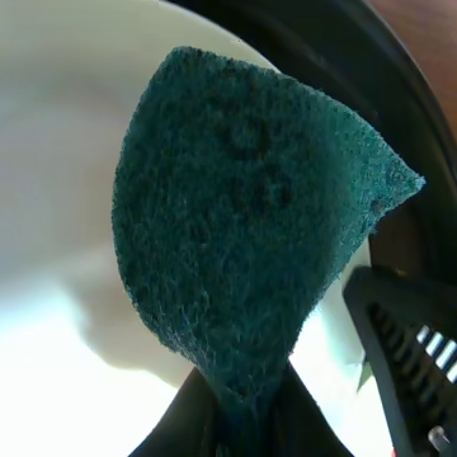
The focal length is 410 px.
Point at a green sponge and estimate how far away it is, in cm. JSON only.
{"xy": [260, 177], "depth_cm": 7.6}
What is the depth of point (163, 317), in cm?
7.8
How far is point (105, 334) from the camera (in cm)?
13.0
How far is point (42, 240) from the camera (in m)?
0.118
